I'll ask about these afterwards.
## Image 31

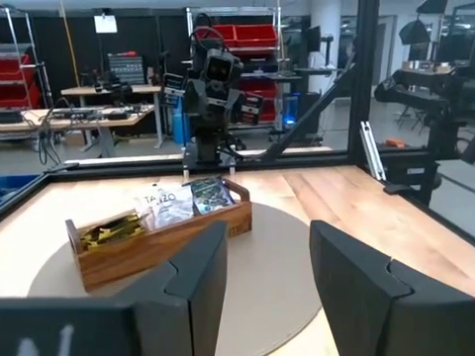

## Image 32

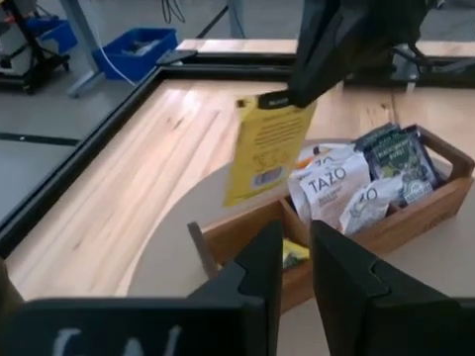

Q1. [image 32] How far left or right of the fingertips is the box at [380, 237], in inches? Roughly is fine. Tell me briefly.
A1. Around 3 inches right.

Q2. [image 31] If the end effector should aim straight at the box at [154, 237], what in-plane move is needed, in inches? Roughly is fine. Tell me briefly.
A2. I'd say 5 inches left and 6 inches down.

